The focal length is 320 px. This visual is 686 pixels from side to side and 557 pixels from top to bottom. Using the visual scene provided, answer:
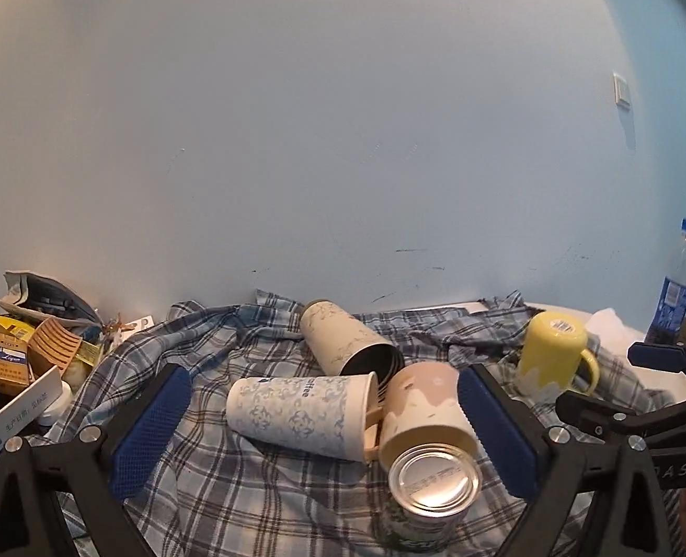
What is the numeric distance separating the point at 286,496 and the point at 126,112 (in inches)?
21.93

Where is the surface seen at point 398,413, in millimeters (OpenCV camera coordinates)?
(46, 110, 245)

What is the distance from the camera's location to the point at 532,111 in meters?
0.500

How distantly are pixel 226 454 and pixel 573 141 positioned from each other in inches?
33.14

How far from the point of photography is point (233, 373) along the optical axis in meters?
0.379

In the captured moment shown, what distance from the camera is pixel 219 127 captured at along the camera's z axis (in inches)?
16.63

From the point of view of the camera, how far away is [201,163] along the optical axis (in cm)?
43.6

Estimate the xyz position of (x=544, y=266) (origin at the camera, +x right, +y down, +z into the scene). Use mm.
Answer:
(458, -24, 625)

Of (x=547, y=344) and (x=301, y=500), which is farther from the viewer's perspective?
(x=547, y=344)

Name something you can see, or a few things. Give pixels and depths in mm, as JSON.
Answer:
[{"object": "tin can", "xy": [430, 495], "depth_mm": 166}]

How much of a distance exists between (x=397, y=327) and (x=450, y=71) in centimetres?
45.0

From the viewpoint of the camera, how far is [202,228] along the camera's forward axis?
0.471 meters

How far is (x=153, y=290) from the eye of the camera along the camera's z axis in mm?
486

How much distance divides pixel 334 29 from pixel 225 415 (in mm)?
558

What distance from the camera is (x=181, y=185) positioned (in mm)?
441

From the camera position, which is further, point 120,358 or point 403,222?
point 403,222

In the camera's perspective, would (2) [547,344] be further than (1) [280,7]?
No

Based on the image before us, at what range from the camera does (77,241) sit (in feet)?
1.395
